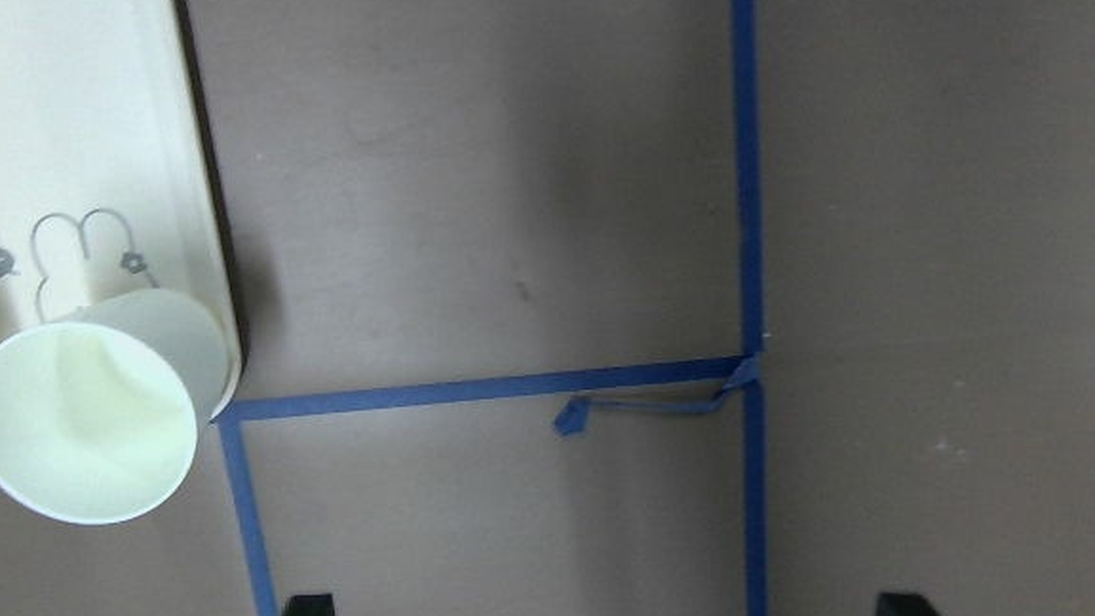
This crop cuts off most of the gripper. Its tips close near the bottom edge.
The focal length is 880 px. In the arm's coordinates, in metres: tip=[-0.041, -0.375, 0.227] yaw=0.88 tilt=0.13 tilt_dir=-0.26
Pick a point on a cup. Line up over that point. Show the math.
Cup: at (90, 405)
Spot straight below the gripper: (545, 300)
Error right in the image ≈ -0.191 m
Error up in the image ≈ -0.033 m
Image right, in the arm's axes = (cos(yaw), sin(yaw)) = (cos(0.88), sin(0.88)) = (0.637, 0.771)
Image up, in the arm's axes = (-sin(yaw), cos(yaw)) = (-0.771, 0.637)
Move = error right × image right + error up × image up = -0.191 × (0.637, 0.771) + (-0.033) × (-0.771, 0.637) = (-0.096, -0.168) m
Target = tip + move = (-0.041, -0.375) + (-0.096, -0.168) = (-0.137, -0.543) m
Length of the move = √((-0.096)² + (-0.168)²) = 0.193 m
Lined up before the move (within 0.02 m)? 0.193 ≥ 0.02, so no
